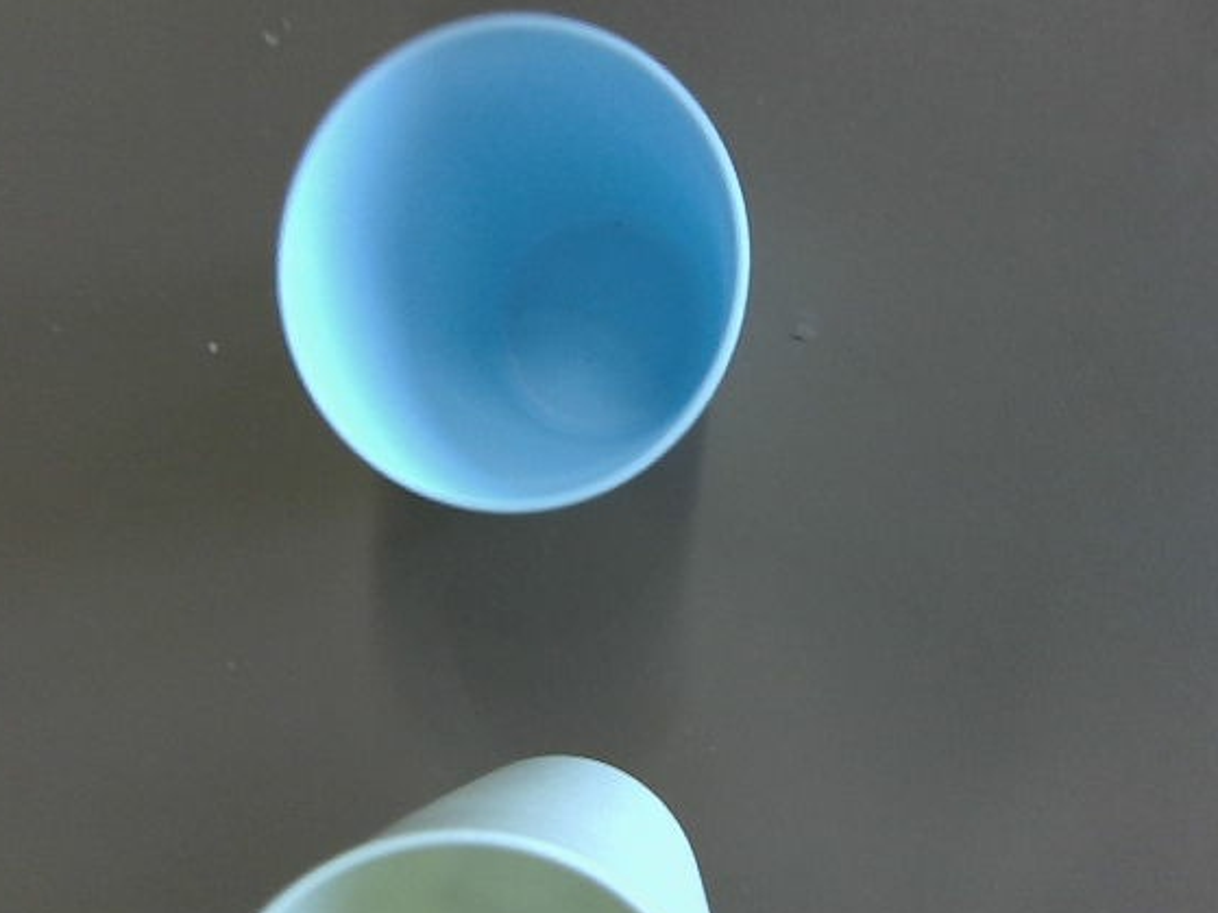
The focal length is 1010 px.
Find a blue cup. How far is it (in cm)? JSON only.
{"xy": [513, 238], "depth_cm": 23.2}
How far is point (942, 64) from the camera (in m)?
0.23
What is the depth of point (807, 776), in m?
0.24
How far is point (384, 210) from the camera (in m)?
0.18
